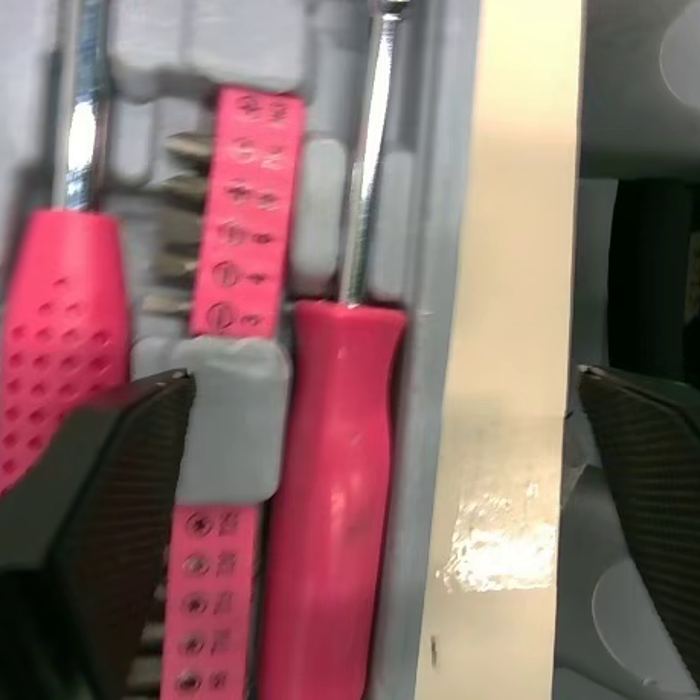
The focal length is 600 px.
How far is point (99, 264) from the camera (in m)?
0.110
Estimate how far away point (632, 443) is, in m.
0.086
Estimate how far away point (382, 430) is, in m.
0.118
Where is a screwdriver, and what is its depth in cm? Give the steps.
Position in the image: (331, 497)
Edges: (296, 330), (398, 341)
Apparent span = √((398 − 296)² + (341 − 330)²) = 103 px
Real span ≈ 2.0 cm
Distance from the camera = focal length × real span / apparent span = 600 × 2.0 / 103 = 11.7 cm
